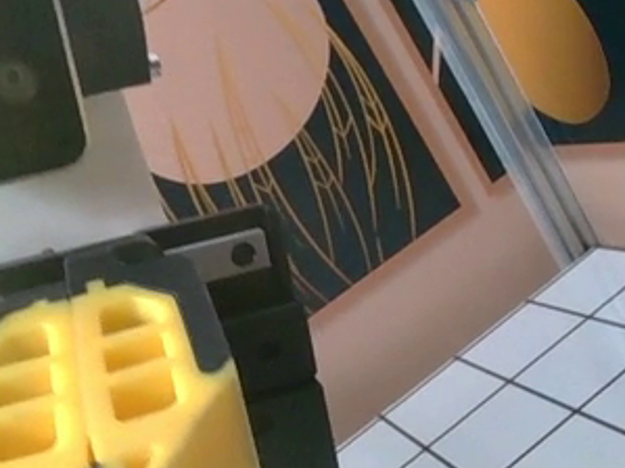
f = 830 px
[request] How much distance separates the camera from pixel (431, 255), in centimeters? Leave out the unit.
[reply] 91.1
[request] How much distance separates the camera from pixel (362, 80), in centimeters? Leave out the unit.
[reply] 87.2
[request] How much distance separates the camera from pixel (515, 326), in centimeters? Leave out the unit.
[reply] 84.5
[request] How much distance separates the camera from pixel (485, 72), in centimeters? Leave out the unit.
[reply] 88.9
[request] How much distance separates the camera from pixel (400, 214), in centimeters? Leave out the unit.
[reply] 89.6
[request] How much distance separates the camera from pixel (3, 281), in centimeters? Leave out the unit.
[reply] 17.4
